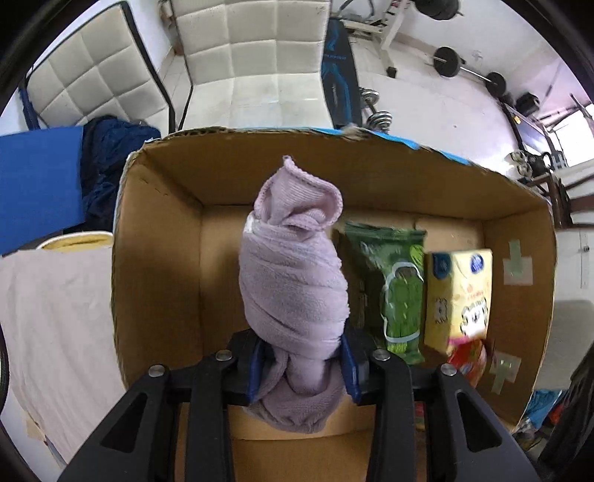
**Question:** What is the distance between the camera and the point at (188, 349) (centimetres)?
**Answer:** Maybe 14.4 cm.

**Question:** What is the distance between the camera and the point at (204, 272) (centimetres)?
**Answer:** Maybe 17.6 cm.

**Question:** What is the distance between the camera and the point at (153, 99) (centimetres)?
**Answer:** Maybe 42.2 cm.

